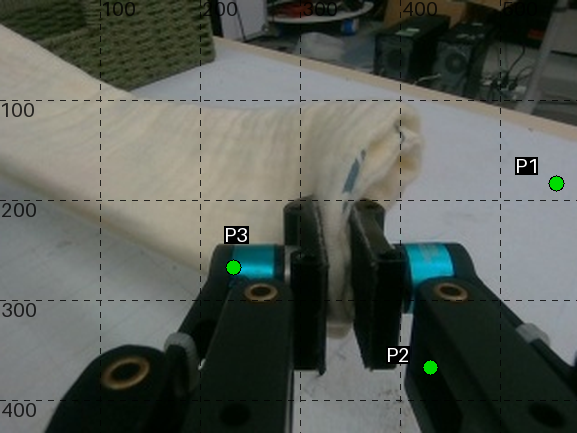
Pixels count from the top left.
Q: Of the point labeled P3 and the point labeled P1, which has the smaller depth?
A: the point labeled P3
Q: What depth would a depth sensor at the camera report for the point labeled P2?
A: 2.6 inches
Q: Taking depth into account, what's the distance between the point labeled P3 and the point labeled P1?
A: 11.6 inches
